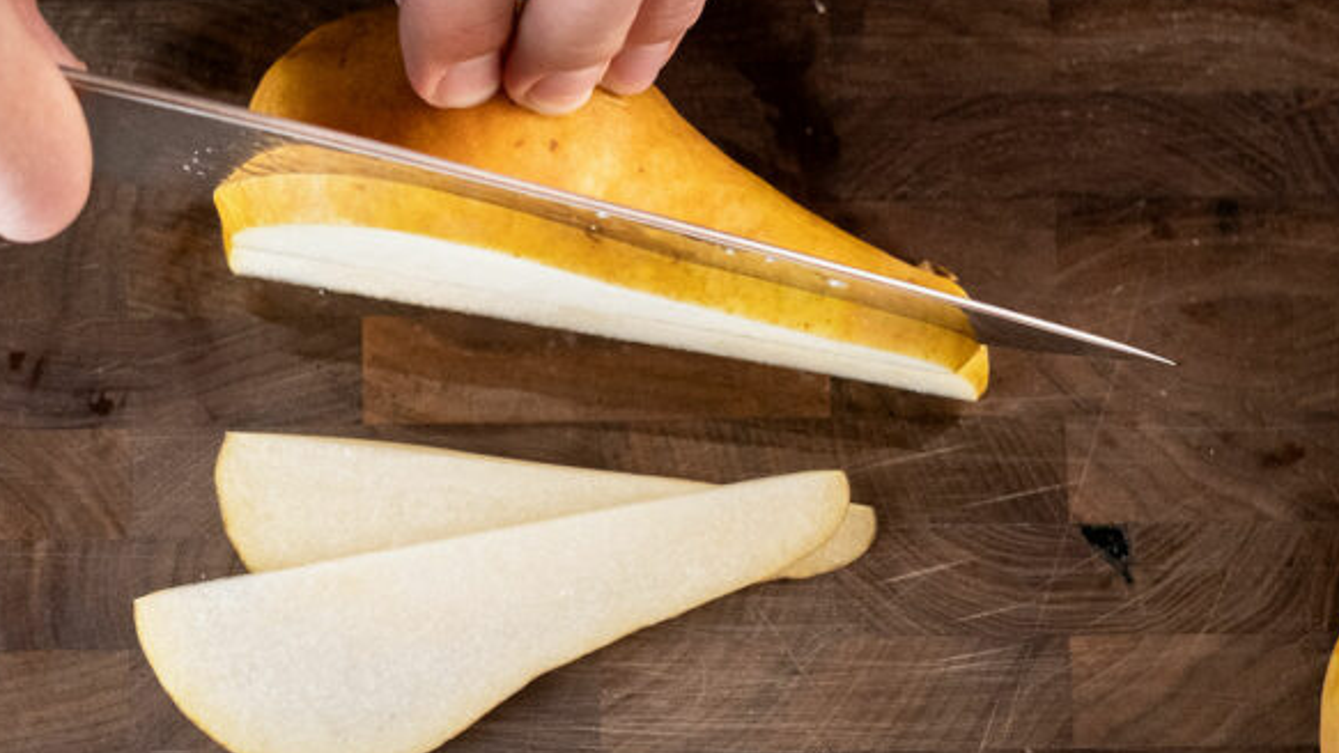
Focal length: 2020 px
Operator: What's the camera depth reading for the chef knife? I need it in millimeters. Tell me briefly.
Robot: The chef knife sits 280 mm from the camera.
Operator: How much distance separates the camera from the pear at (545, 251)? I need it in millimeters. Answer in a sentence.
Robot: Looking through the camera, the pear at (545, 251) is about 298 mm away.
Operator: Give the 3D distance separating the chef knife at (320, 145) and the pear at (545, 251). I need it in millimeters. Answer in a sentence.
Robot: The 3D distance between the chef knife at (320, 145) and the pear at (545, 251) comes to 39 mm.
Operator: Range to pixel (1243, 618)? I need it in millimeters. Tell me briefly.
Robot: Judging by eye, pixel (1243, 618) is 318 mm from the camera.
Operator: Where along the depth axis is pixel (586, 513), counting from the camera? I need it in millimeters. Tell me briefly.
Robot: The z-distance from the camera to pixel (586, 513) is 317 mm.
